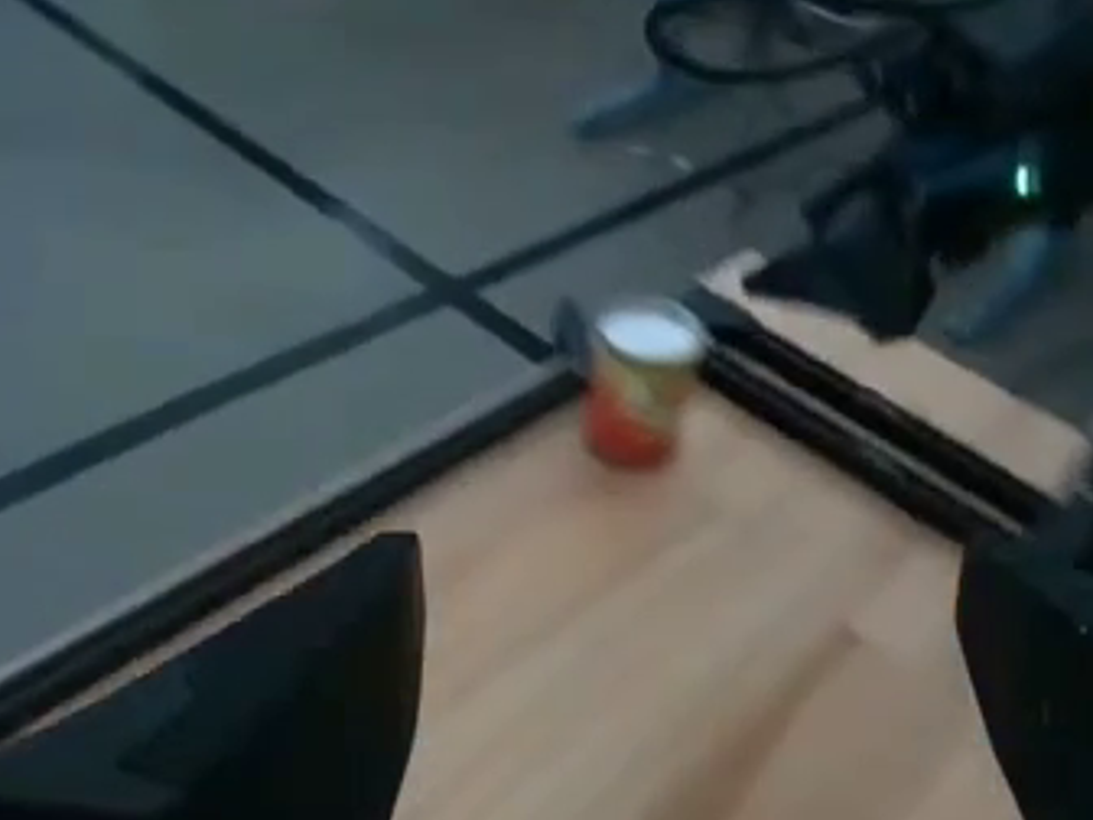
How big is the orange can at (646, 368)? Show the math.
Real span ≈ 11.2 cm
Opposite edges: (637, 465), (653, 300)
Span in the image = sqrt((653 - 637)^2 + (465 - 300)^2) = 166 px
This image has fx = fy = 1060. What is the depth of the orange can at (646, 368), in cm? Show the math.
Distance = focal length * real span / span in the image = 1060 * 11.2 / 166 = 71.5 cm
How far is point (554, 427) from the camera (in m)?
0.750
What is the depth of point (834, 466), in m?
0.757
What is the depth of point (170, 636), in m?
0.569
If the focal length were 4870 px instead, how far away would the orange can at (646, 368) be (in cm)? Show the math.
Distance = focal length * real span / span in the image = 4870 * 11.2 / 166 = 328.6 cm
